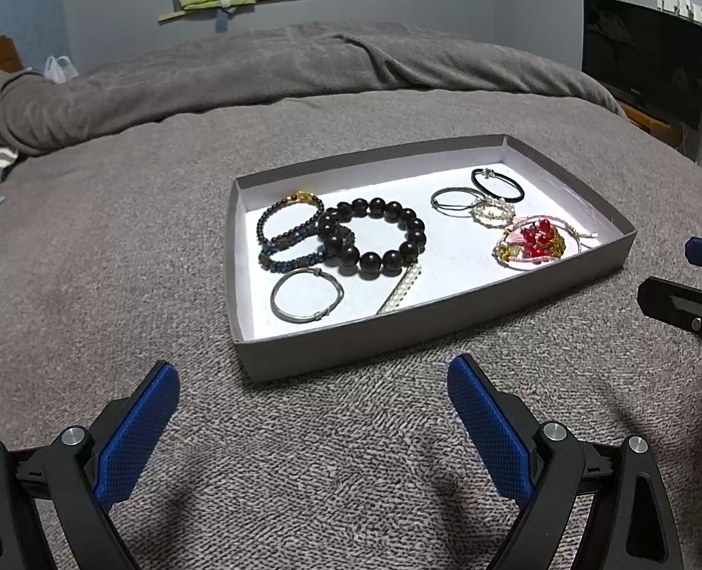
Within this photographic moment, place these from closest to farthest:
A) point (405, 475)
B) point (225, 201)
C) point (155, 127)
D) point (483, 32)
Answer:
point (405, 475), point (225, 201), point (155, 127), point (483, 32)

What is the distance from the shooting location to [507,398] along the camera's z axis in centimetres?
8.5

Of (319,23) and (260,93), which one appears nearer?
(260,93)

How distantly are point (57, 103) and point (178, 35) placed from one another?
1.442 metres

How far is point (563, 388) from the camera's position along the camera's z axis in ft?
0.503

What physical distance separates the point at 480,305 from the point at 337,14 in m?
2.287

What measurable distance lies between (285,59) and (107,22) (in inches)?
73.00

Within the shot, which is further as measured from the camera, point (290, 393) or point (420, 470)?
point (290, 393)

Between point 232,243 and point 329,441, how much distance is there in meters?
0.145

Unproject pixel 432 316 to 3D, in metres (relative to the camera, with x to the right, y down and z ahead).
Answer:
(0.041, 0.016, 0.168)

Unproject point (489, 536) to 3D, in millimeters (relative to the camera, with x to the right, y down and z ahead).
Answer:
(59, 102, 103)

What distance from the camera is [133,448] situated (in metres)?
0.068

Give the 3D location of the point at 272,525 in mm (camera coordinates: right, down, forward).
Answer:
(-29, 100, 114)

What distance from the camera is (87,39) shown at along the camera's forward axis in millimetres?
1230

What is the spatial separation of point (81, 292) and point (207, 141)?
0.325 metres

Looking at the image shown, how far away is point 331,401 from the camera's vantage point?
0.163m

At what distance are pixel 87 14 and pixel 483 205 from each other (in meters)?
2.464

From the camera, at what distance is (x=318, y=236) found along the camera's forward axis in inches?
10.41

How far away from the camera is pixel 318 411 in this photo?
159 millimetres

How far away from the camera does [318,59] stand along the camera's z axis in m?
0.596

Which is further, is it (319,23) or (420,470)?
(319,23)

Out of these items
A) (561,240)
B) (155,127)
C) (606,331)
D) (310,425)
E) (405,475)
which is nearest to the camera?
(405,475)

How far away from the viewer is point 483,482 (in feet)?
0.409
